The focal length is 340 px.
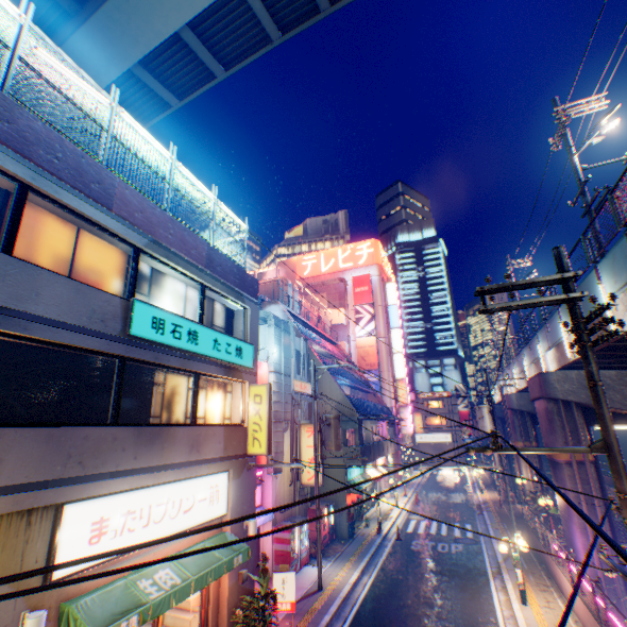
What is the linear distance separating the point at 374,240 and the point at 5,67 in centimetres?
4656

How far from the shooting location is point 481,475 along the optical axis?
150 feet

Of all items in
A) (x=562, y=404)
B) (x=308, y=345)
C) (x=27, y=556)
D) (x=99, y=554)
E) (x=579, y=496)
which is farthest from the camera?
(x=308, y=345)

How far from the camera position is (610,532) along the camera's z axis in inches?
663

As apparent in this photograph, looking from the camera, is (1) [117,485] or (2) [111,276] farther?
(2) [111,276]

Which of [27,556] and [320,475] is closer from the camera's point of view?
[27,556]

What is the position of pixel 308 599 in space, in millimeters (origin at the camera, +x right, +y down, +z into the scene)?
(-213, 11581, 13359)

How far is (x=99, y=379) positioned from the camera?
26.2ft

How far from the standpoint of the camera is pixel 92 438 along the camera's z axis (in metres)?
6.95

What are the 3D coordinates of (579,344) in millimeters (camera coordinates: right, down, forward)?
(4937, 603, 6459)

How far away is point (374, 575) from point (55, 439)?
16146 mm

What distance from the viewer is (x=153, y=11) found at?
14.1 meters

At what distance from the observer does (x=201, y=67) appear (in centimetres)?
1803

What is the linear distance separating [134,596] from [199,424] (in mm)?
4188

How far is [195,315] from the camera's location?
1153 cm

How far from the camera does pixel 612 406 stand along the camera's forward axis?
1717 centimetres

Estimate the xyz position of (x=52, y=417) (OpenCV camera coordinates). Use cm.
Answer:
(-546, 218, 688)

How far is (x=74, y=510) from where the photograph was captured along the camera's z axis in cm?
649

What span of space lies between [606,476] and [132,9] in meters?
53.3

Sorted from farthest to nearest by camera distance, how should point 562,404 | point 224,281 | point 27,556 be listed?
point 562,404 > point 224,281 > point 27,556

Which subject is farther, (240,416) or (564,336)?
(564,336)

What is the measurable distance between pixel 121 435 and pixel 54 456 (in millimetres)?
1455

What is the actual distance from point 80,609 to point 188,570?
2.61 m
